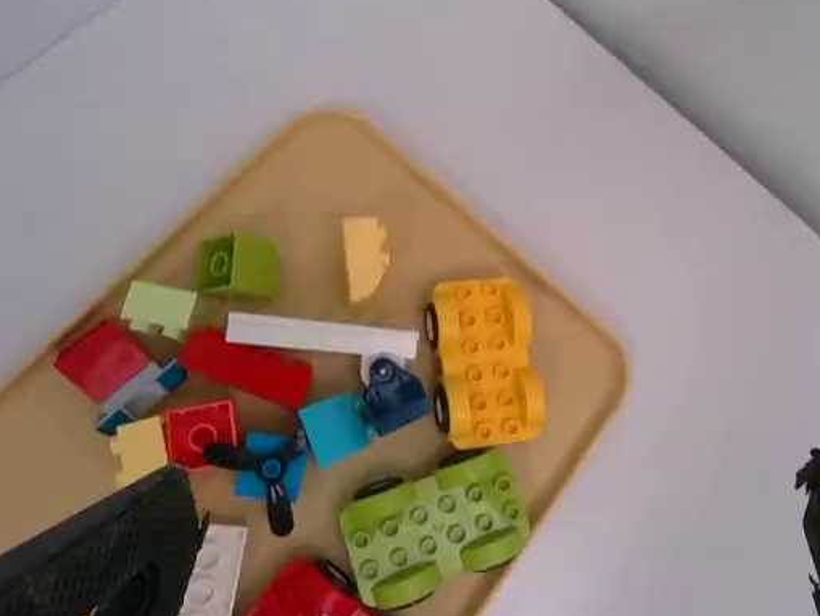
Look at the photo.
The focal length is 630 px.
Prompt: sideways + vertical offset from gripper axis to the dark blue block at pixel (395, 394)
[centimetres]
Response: left by 5.7 cm, down by 13.6 cm

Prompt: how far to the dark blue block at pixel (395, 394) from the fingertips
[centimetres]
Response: 25.1 cm

